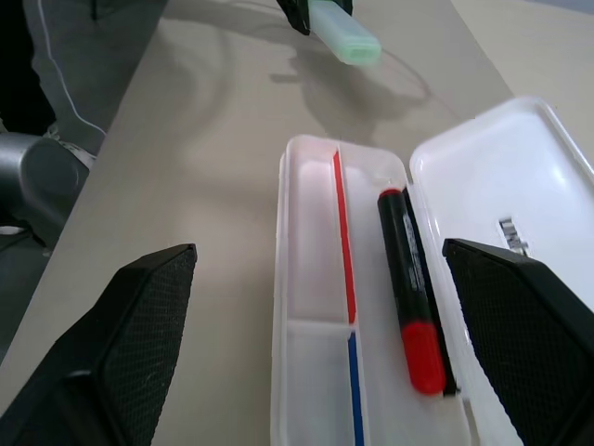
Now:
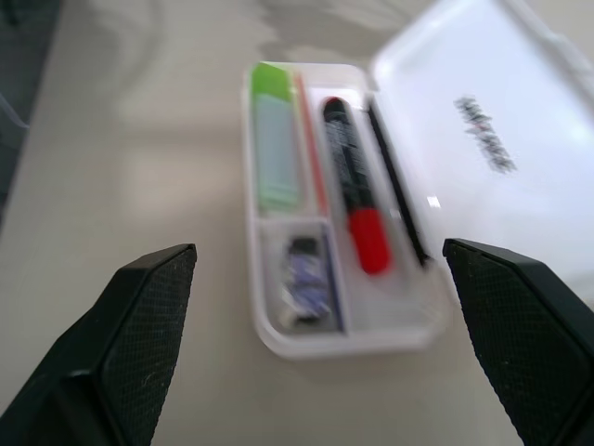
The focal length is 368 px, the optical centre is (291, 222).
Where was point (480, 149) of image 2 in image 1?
hidden
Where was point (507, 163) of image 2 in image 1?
hidden
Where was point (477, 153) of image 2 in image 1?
hidden
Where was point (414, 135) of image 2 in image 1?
hidden
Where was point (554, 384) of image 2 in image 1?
on the gripper
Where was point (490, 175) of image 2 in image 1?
hidden
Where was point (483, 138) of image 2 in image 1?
hidden
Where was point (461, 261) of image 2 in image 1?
on the gripper
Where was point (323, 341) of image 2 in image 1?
out of view
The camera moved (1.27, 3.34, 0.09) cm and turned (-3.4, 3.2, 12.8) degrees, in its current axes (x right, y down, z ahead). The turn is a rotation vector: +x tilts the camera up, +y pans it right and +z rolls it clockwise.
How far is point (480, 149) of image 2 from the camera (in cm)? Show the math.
In image 1: hidden, so can't triangulate
Depth ~ 20.6 cm
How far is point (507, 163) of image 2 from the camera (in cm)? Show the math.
In image 1: hidden, so can't triangulate
Depth ~ 19.4 cm
